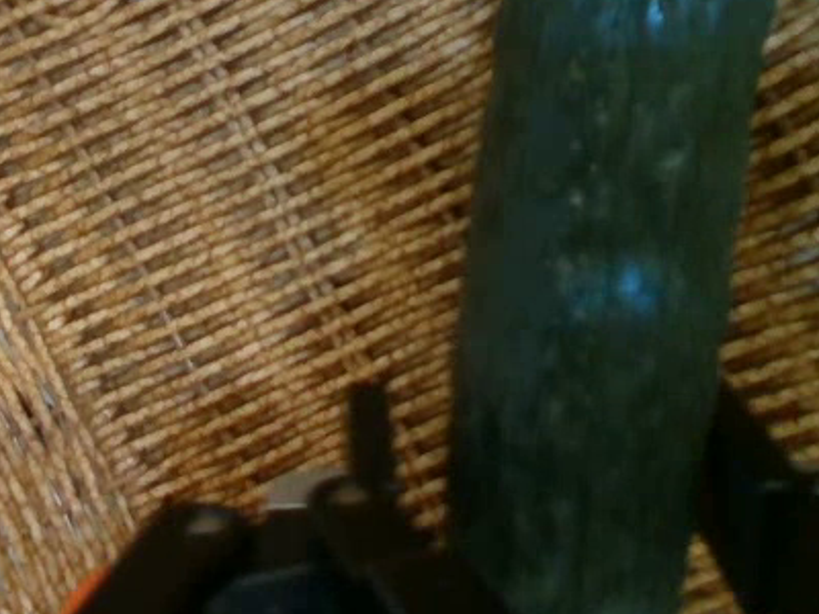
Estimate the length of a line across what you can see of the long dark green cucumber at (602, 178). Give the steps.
True span: about 3.9 cm
Endpoints: (478, 162), (743, 198)
Span in the image = sqrt((743 - 478)^2 + (198 - 162)^2) = 267 px
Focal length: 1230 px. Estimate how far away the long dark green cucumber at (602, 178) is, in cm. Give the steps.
Distance from the camera = focal length * true span / span in the image = 1230 * 3.9 / 267 = 18.0 cm
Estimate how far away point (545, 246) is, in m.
0.179
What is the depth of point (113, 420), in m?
0.258
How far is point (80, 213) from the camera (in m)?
0.254
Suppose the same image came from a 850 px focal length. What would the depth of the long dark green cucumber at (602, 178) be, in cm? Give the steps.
Distance from the camera = focal length * true span / span in the image = 850 * 3.9 / 267 = 12.4 cm
